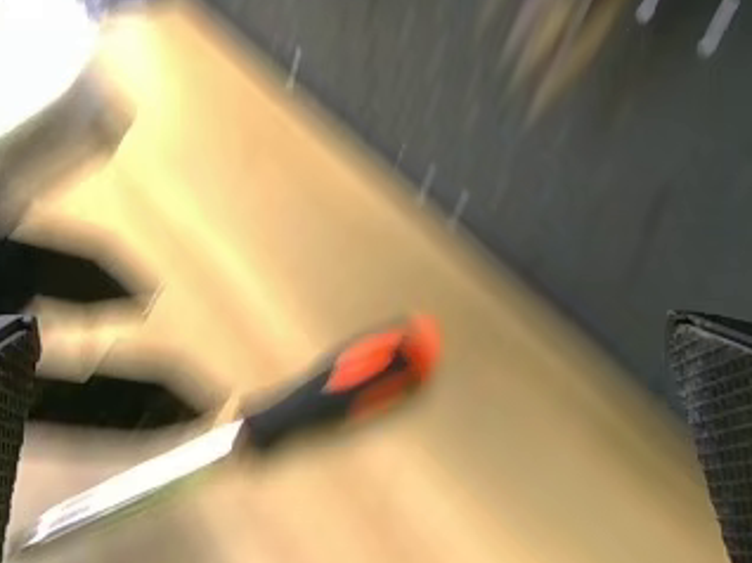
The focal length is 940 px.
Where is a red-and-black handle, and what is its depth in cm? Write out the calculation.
Position in the image: (389, 363)
Endpoints: (329, 363), (364, 416)
Span in the image = √((364 − 329)² + (416 − 363)²) = 64 px
Real span ≈ 2.5 cm
Distance = focal length × real span / span in the image = 940 × 2.5 / 64 = 36.7 cm
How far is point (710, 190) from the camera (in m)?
0.292
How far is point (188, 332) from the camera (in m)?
0.395
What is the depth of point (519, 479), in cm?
33.5
